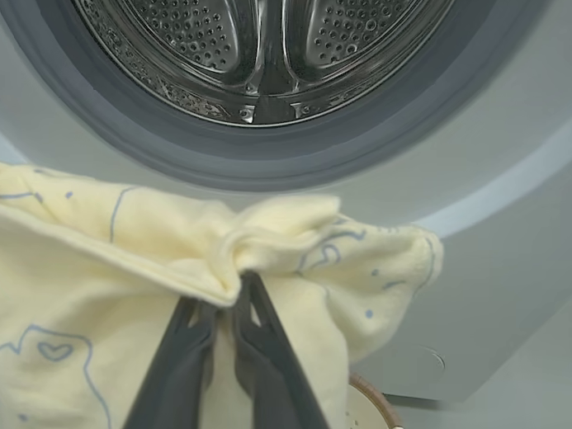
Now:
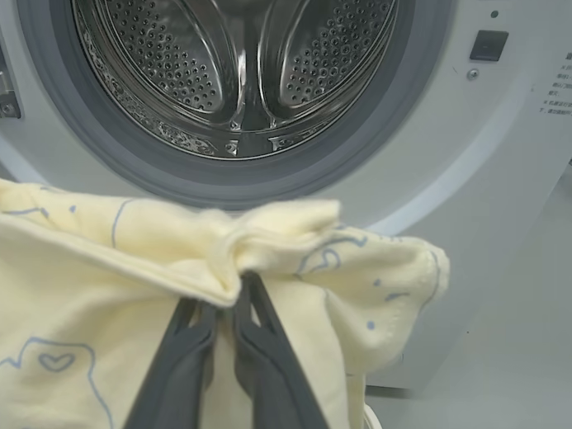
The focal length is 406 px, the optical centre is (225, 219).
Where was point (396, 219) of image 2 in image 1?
[461, 210]
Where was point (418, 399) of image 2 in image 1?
[457, 411]
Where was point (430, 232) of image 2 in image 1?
[505, 224]
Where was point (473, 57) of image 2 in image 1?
out of view
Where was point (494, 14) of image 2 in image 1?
out of view
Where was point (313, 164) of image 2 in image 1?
[360, 135]
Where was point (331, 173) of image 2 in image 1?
[380, 148]
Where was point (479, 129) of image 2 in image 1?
out of view
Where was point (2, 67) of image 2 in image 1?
out of view
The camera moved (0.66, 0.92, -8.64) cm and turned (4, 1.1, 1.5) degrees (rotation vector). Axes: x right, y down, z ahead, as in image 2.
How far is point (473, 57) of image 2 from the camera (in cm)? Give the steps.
Same point in image 1: out of view, so can't triangulate
Depth ≈ 30.3 cm
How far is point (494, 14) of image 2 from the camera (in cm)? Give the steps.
Same point in image 1: out of view, so can't triangulate
Depth ≈ 28.4 cm
